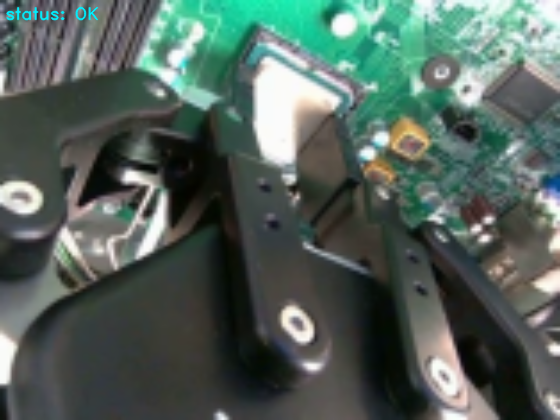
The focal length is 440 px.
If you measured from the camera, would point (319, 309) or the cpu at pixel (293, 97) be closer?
Point (319, 309).

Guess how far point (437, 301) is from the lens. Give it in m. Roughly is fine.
0.09 metres.

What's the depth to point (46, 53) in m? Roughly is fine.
0.13 metres.

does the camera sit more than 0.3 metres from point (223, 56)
No.

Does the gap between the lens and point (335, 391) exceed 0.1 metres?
No.

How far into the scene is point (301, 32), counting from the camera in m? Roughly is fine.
0.14 metres.

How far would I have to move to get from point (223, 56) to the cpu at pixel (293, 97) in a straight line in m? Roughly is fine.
0.03 metres.

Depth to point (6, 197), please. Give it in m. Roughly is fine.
0.06 metres.

